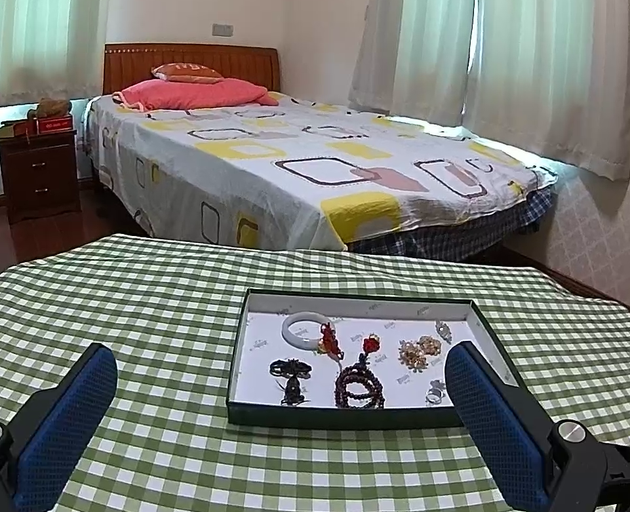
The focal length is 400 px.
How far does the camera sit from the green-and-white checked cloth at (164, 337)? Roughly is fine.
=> 47 centimetres
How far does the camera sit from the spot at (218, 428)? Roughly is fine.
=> 36 centimetres
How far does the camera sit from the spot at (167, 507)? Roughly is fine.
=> 27 centimetres
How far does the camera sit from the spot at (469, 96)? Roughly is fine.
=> 185 centimetres
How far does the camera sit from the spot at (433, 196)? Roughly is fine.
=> 100 centimetres
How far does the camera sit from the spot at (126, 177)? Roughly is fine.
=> 156 centimetres
